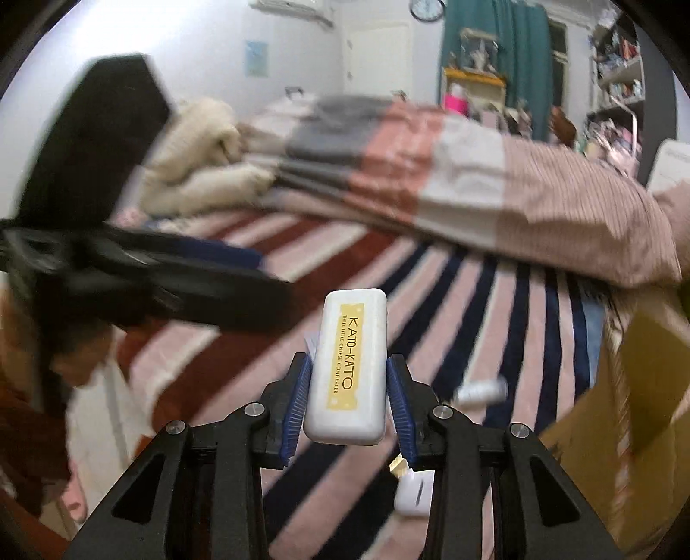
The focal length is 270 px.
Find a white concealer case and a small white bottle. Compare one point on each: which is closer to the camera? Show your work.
White concealer case: at (347, 366), depth ≈ 11.4 cm
Small white bottle: at (481, 390), depth ≈ 24.1 cm
Compare the depths: 11.4 < 24.1
Answer: white concealer case
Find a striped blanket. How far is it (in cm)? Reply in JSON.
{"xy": [431, 275], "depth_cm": 42.9}
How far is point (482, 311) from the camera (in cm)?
35.9
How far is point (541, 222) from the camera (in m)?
0.374
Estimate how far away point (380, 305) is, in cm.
13.2
